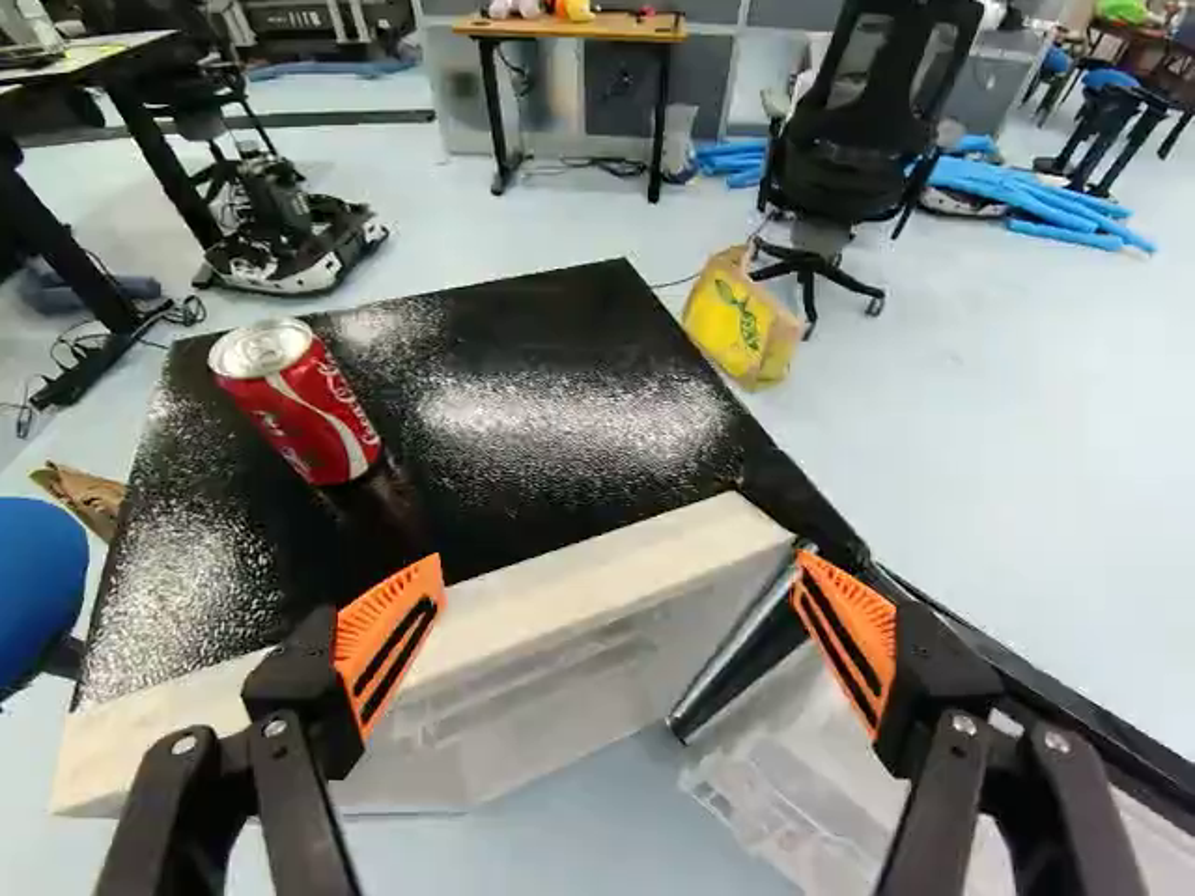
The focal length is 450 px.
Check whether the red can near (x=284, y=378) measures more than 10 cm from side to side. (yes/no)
No.

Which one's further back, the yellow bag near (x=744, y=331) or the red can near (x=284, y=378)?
yellow bag

